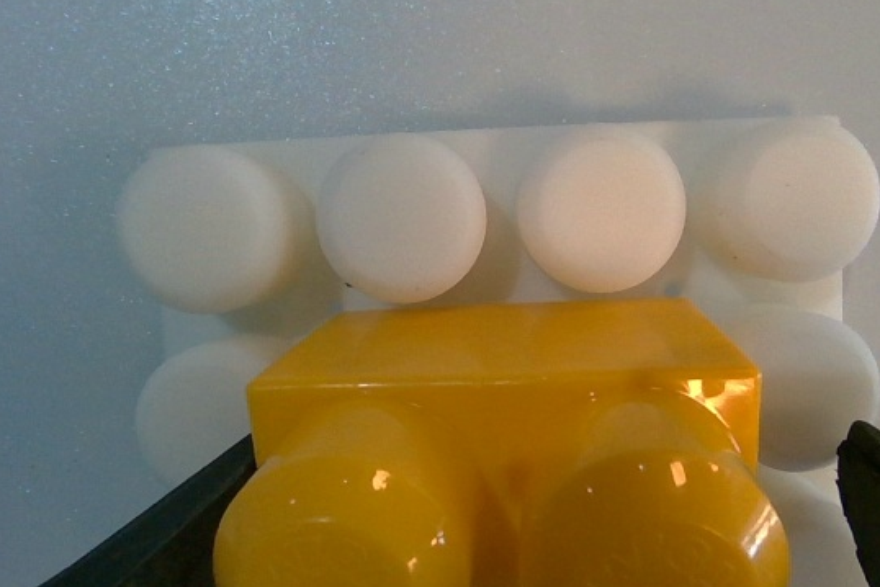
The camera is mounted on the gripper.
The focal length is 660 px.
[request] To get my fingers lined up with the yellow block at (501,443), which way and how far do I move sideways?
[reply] 0.4 inches to the left
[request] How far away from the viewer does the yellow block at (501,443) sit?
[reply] ~2.9 inches
